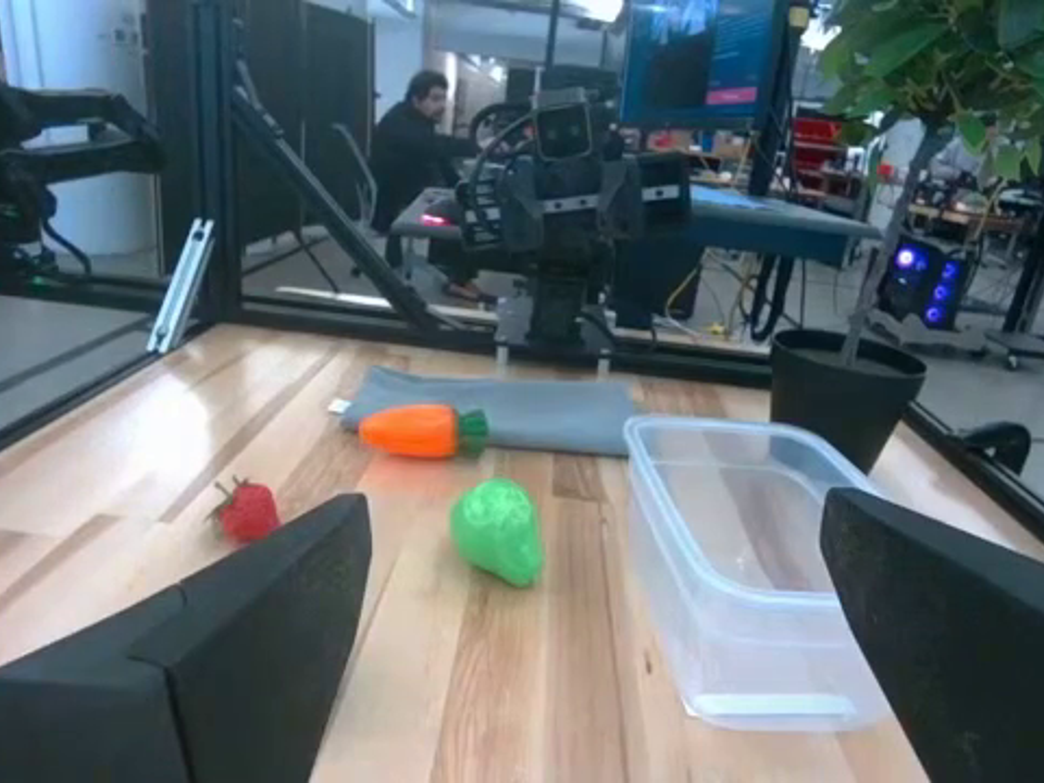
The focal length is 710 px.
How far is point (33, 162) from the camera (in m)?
0.717
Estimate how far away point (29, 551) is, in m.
0.369
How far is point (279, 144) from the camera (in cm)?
69.0
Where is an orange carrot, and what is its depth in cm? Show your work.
Location: (414, 431)
Opposite edges: (359, 431), (486, 431)
Size in pixels = 486 - 359 = 127 px
True size ≈ 9.0 cm
Distance = focal length × true size / size in pixels = 710 × 9.0 / 127 = 50.3 cm
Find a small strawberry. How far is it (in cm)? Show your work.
Location: (246, 514)
Opposite edges: (214, 519), (272, 500)
Size in pixels = √((272 - 214)² + (519 - 500)²) = 61 px
True size ≈ 3.2 cm
Distance = focal length × true size / size in pixels = 710 × 3.2 / 61 = 37.2 cm
